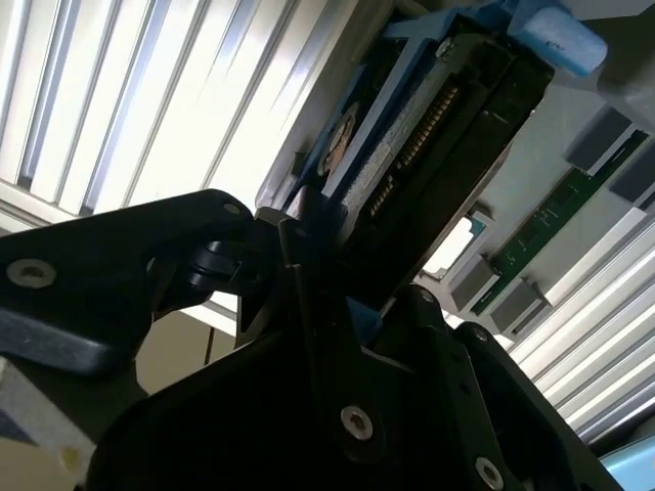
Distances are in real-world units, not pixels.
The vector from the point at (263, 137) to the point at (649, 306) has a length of 29.9 cm.
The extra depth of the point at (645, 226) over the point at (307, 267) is 15.9 cm.
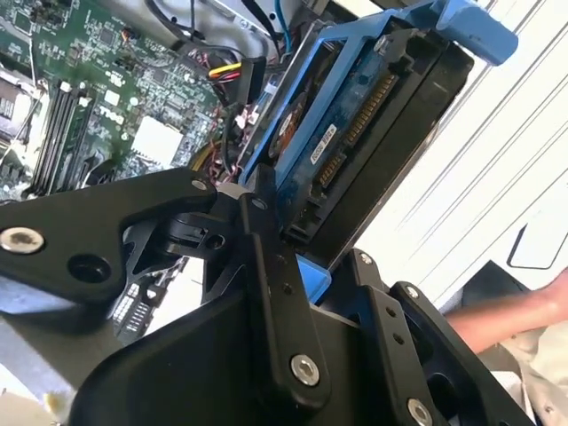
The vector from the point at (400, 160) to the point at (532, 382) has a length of 78.3 cm.
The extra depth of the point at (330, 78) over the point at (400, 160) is 2.9 cm.
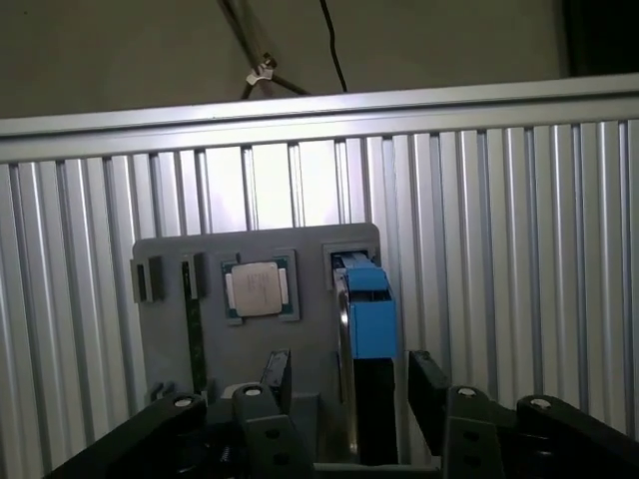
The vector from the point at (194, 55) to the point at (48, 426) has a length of 101.0 cm.
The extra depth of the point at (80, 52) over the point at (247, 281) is 78.5 cm.
